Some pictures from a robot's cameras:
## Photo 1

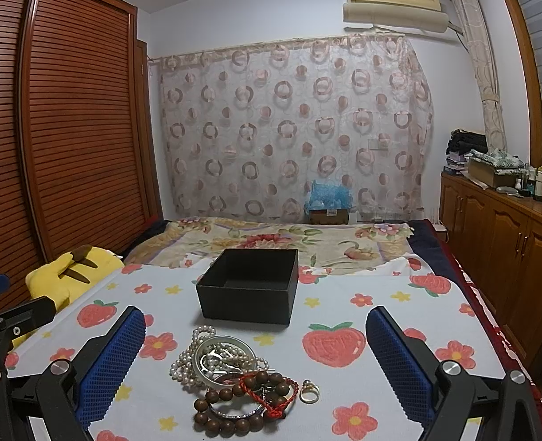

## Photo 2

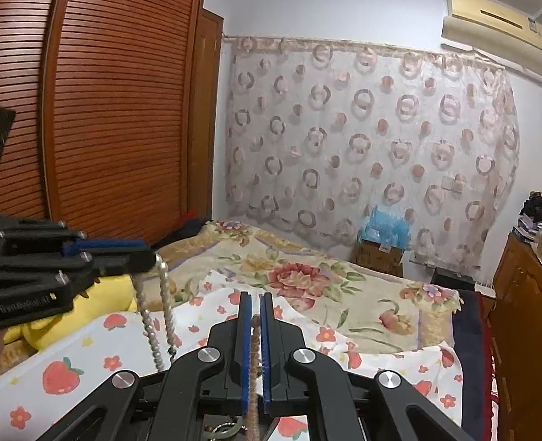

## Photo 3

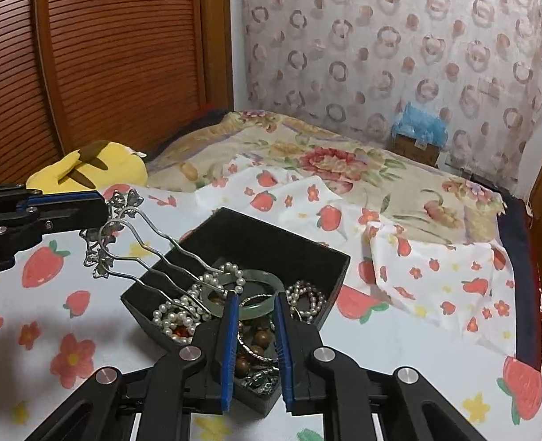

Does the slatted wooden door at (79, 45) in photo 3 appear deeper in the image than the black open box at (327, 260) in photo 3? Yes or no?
yes

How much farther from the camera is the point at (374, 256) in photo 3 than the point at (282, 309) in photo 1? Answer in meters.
0.22

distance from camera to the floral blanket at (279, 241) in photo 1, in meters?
1.37

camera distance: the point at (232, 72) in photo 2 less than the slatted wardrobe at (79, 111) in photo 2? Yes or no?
no

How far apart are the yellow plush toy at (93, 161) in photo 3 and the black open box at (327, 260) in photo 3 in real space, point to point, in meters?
0.66

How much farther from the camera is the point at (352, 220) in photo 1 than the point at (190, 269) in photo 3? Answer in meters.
1.94

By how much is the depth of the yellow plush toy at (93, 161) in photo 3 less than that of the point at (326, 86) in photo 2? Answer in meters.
1.21

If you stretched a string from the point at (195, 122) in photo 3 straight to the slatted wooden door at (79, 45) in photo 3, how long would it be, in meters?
0.65

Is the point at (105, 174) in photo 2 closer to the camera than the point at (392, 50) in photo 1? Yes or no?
yes

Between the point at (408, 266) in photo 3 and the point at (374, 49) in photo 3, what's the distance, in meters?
1.57

